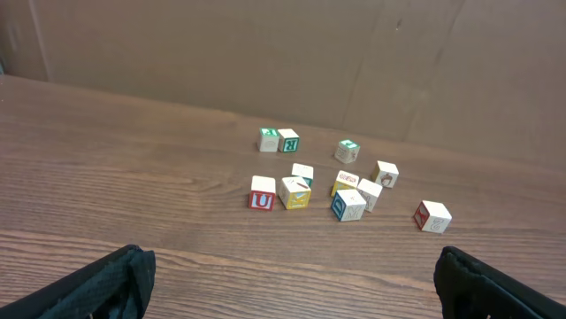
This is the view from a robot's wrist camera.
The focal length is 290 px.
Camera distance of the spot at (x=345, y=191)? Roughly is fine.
0.37 m
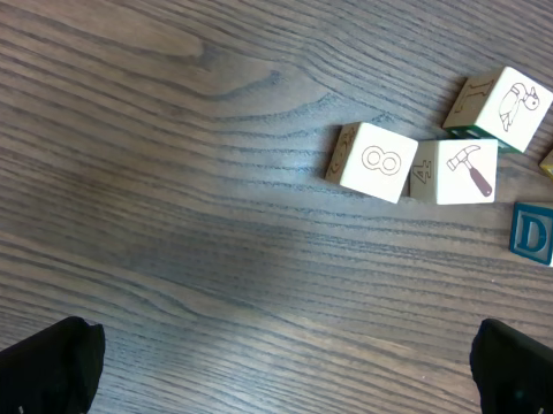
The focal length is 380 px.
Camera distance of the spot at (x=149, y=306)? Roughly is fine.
0.20 m
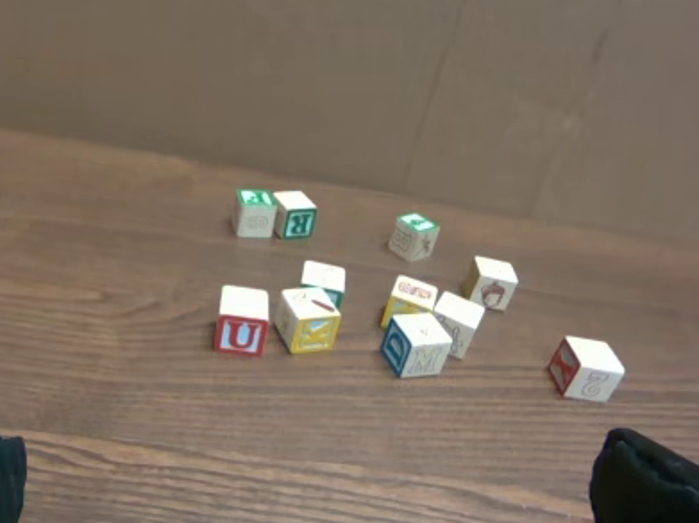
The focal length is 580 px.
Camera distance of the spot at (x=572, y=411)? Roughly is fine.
0.39 m
